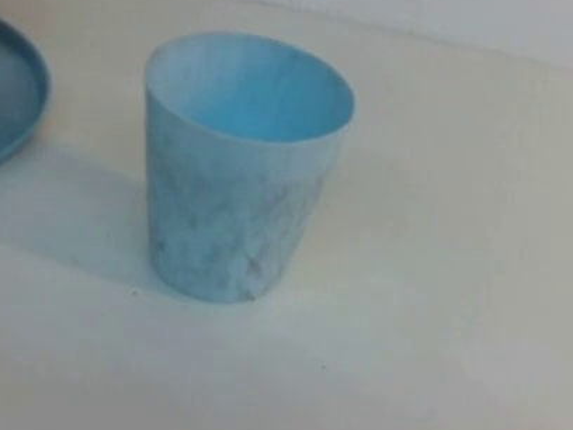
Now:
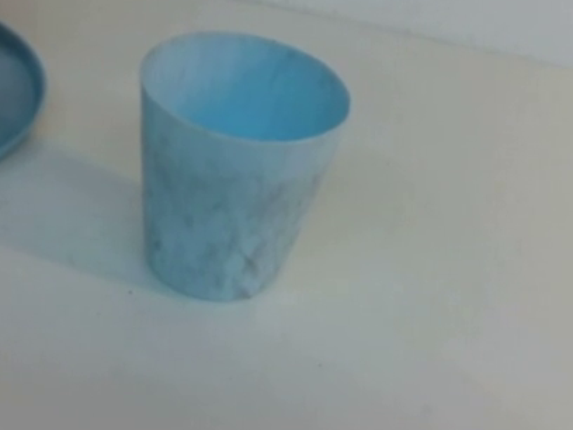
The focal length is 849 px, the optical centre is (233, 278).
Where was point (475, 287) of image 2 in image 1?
[479, 289]
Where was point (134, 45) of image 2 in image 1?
[138, 45]
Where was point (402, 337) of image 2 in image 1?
[406, 340]
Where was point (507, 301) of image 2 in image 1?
[512, 304]
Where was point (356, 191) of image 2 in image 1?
[360, 193]
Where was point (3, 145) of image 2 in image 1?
[7, 144]
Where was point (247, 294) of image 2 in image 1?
[251, 296]
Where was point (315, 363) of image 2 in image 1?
[318, 365]
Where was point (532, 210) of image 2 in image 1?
[537, 212]
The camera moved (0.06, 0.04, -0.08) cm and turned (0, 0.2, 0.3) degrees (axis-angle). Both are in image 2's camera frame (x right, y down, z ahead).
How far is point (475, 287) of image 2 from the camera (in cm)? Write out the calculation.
Match in image 1: (479, 289)
Lens distortion: small
With the camera's turn undone = (479, 289) rotated by (0, -0.2, -0.3) degrees = (476, 288)
Parallax in x = 476 - 475 = 1 px, too small to triangulate
Depth ≈ 39.8 cm
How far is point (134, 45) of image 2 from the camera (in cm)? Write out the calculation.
Match in image 1: (138, 45)
Lens distortion: small
With the camera's turn undone = (138, 45) rotated by (0, -0.2, -0.3) degrees = (134, 45)
Parallax in x = 134 - 134 = 0 px, too small to triangulate
Depth ≈ 51.3 cm
